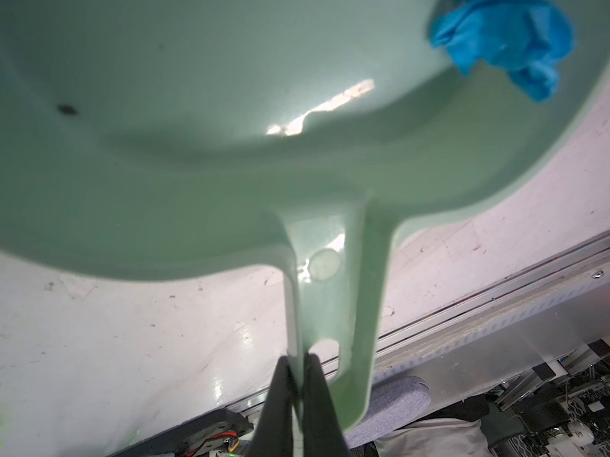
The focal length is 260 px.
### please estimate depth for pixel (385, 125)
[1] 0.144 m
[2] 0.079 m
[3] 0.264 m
[2] 0.079 m

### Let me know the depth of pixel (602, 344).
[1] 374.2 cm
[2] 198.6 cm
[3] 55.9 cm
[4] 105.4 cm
[3] 55.9 cm

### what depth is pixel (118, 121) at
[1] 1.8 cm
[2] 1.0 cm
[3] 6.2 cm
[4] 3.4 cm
[3] 6.2 cm

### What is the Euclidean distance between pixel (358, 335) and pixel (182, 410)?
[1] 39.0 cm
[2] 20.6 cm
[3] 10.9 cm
[2] 20.6 cm

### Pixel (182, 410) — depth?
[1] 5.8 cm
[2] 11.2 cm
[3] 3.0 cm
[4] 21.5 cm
[4] 21.5 cm

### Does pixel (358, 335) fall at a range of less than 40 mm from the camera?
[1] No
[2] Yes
[1] No

